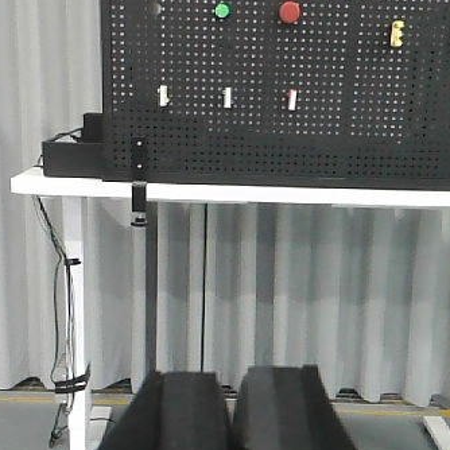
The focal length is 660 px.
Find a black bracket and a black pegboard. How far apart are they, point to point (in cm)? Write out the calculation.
Black bracket: pixel (139, 143), depth ≈ 132.0 cm
Black pegboard: pixel (443, 112), depth ≈ 132.2 cm
Gap across the image ≈ 60.5 cm
Depth gap = 132.2 - 132.0 = 0.2 cm
Total distance = √(gap across the image² + depth gap²) = √(60.5² + 0.2²) = 60.5 cm
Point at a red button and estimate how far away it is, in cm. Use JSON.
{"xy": [291, 11], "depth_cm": 124.7}
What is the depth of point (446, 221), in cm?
208.4
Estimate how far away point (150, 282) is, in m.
2.116
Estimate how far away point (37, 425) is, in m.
2.039
